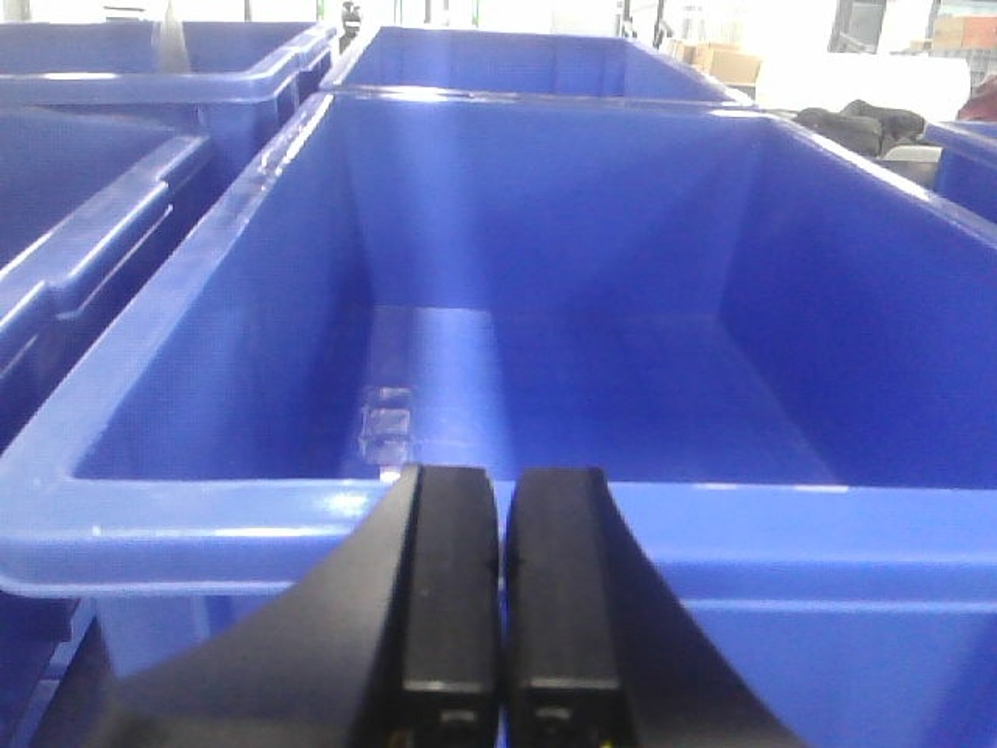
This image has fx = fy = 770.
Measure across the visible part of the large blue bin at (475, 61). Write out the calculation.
Real size ≈ 35.2 cm
Endpoints: (341, 57), (696, 70)
Size in pixels = √((696 - 341)² + (70 - 57)²) = 355 px
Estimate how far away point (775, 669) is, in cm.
17.9
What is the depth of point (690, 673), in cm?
7.1
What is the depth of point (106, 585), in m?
0.152
